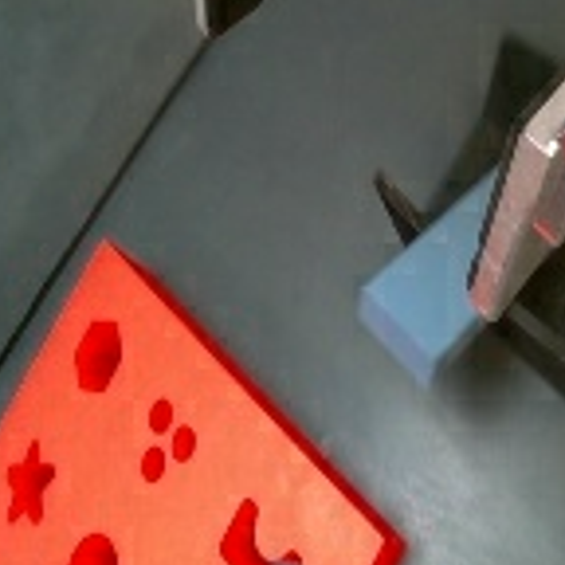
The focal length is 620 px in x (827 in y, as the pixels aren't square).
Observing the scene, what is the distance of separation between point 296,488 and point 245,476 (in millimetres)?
29

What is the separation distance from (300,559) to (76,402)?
0.155m

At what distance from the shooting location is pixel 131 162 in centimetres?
47.6

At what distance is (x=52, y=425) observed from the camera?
1.253 feet

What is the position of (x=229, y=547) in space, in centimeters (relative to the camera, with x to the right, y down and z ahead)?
(-2.7, 10.3, 32.6)

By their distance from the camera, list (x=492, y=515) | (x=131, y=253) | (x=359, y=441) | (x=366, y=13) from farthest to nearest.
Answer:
(x=131, y=253) > (x=366, y=13) > (x=359, y=441) > (x=492, y=515)

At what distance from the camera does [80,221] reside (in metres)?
0.471

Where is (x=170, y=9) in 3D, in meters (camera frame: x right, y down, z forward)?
(-0.083, -0.153, 0.457)

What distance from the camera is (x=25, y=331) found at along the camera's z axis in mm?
476

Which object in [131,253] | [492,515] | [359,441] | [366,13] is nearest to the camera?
[492,515]

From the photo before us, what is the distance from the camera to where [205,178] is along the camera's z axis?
0.444 m

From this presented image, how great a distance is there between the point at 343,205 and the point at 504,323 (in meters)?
0.127

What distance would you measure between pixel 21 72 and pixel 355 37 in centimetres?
23.9

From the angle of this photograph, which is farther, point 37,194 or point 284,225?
point 37,194

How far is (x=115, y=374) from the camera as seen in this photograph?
14.67 inches

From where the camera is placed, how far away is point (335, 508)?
301 millimetres

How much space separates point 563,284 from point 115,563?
28.6 centimetres

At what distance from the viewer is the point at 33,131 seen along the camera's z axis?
1.479 feet

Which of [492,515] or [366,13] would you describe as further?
[366,13]

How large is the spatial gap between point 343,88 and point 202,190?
11.4 centimetres

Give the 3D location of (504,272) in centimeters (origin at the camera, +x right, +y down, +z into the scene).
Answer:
(4.5, -0.2, 12.3)

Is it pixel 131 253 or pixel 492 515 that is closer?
pixel 492 515

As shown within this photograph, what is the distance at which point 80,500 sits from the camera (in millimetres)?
361
